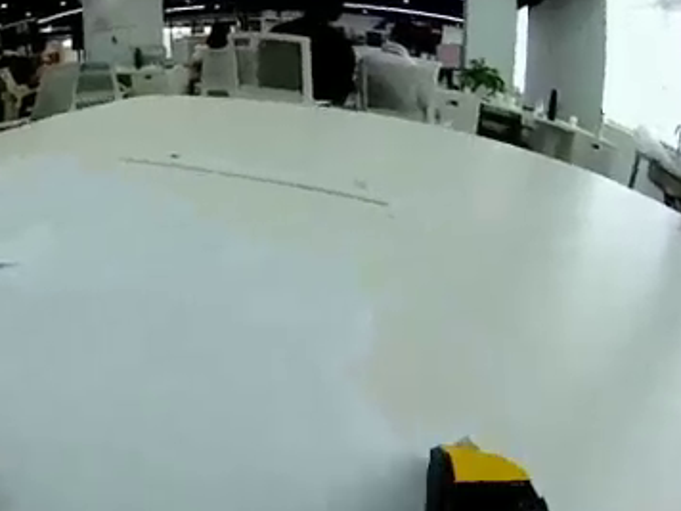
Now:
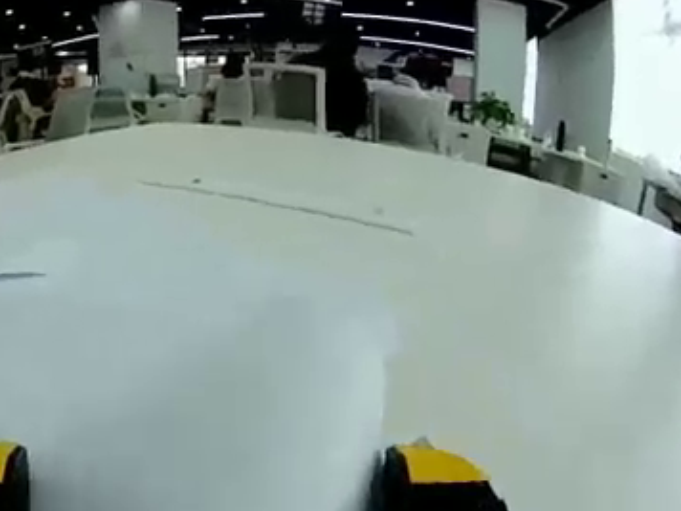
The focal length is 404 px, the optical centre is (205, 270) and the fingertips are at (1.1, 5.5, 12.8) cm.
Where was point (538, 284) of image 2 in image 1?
[530, 260]
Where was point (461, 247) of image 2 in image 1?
[447, 220]
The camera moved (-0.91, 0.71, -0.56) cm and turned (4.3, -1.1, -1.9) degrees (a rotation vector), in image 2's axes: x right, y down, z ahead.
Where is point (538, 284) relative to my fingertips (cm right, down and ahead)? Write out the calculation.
Match in image 1: (530, 260)
Lens distortion: too large to triangulate
Depth ≈ 22.4 cm
Right of the camera ≈ 24.8 cm
Down from the camera ≈ 1.0 cm
From the fingertips = (right, down, depth) − fingertips = (24.8, 1.0, 22.4) − (1.1, 5.5, 12.8) = (23.7, -4.5, 9.6) cm
Is that point where the fingertips would close? no
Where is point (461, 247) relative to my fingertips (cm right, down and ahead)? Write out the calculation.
Match in image 1: (447, 220)
Lens distortion: too large to triangulate
Depth ≈ 28.2 cm
Right of the camera ≈ 21.0 cm
Down from the camera ≈ -1.9 cm
From the fingertips = (right, down, depth) − fingertips = (21.0, -1.9, 28.2) − (1.1, 5.5, 12.8) = (19.9, -7.4, 15.4) cm
Is that point where the fingertips would close? no
